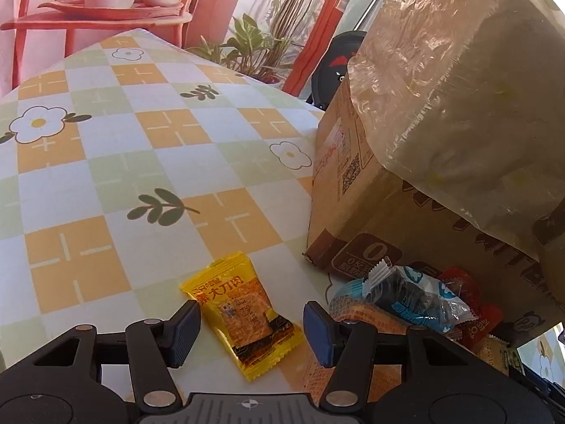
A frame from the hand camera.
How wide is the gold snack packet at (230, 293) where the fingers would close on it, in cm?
3.5 centimeters
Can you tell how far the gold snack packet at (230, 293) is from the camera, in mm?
169 millimeters
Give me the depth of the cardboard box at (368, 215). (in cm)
16.9 centimeters
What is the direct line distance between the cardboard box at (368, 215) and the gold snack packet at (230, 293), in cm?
9.0 centimeters
